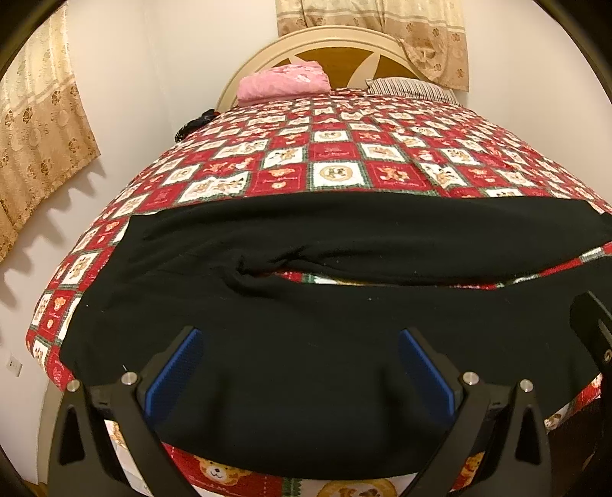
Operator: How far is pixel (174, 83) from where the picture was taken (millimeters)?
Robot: About 1334mm from the camera.
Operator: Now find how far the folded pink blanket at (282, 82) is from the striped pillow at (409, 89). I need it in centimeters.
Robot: About 78.9cm, straight-line.
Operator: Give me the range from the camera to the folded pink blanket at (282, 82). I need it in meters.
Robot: Depth: 1.087m.
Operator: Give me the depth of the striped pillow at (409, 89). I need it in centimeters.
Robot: Estimated at 106.3cm.
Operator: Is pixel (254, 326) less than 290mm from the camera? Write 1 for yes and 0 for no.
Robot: 1
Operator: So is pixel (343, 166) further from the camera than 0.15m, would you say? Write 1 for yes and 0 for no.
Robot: 1
